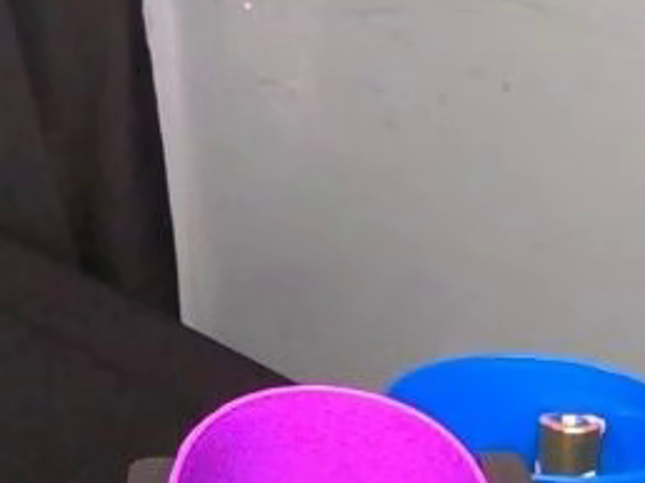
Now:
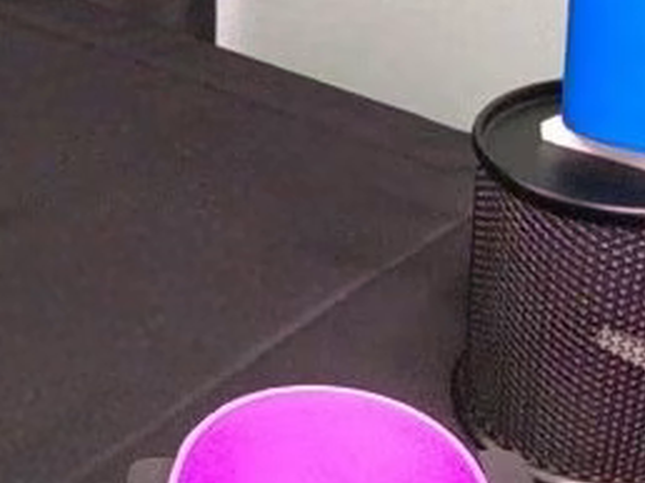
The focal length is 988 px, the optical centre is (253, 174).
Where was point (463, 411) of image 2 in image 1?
out of view
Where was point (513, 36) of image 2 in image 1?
[473, 203]
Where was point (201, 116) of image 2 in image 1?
[108, 429]
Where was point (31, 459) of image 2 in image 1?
out of view
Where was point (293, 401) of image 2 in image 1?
moved
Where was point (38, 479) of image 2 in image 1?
out of view
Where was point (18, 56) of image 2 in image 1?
out of view
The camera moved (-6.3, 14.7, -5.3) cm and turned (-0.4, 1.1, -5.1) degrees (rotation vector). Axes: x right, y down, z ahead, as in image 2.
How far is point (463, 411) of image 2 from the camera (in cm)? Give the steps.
In image 1: out of view, so can't triangulate
Depth ≈ 31.4 cm
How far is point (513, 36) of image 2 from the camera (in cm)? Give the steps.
In image 1: (473, 203)
Lens distortion: small
Without the rotation = (473, 203) rotated by (0.4, -1.1, 5.1) degrees = (450, 215)
Disparity in y = 215 − 36 = 179 px
Pixels from centre = 215 − 174 = 41 px
Depth = (focal length × move down − pixels from centre × move ahead) ÷ disparity = (988 × 14.7 − 41 × (-5.3)) ÷ 179 = (14523.6 − (-217.3)) ÷ 179 = 14740.9 ÷ 179 = 82.4 cm
